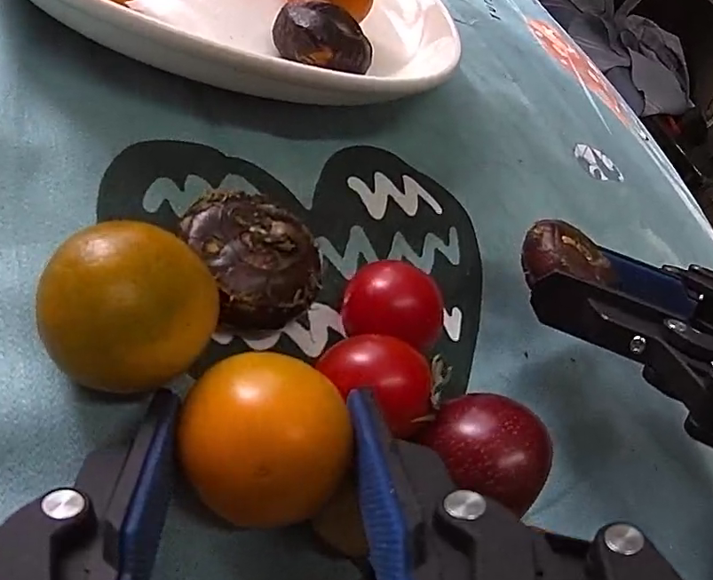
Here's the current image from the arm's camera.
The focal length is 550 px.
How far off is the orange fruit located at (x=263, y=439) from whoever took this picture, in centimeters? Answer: 9.9 centimeters.
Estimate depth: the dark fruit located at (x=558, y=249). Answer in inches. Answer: 6.9 inches.
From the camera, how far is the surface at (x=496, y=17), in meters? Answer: 0.425 meters.
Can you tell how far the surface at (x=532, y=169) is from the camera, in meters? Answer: 0.290 meters.
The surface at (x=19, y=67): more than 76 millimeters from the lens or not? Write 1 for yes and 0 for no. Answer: 1
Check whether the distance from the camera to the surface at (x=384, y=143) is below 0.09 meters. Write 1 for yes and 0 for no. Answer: 0
